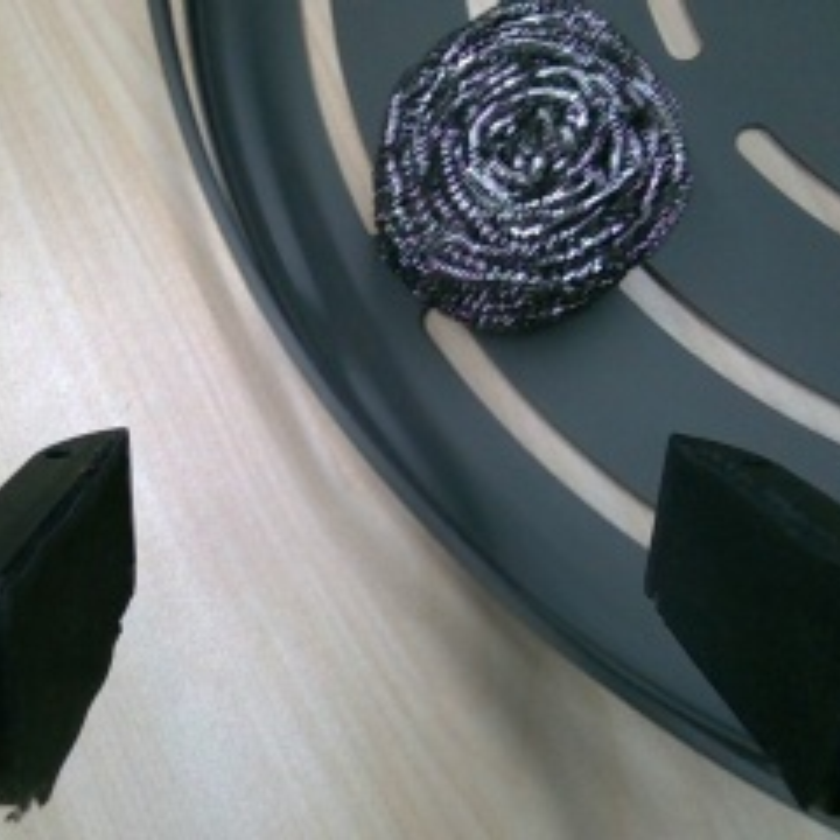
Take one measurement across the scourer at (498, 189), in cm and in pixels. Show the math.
Real size ~ 5.7 cm
Edge pixels: (404, 275), (639, 61)
Size in pixels = sqrt((639 - 404)**2 + (275 - 61)**2) = 318 px
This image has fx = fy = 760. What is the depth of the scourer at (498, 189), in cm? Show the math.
Distance from the camera = focal length * real size / size in pixels = 760 * 5.7 / 318 = 13.6 cm
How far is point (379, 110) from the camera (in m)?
0.185
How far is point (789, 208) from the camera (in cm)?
16.7
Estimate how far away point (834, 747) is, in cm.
6.7
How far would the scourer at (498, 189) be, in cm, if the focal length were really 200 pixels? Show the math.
Distance from the camera = focal length * real size / size in pixels = 200 * 5.7 / 318 = 3.6 cm
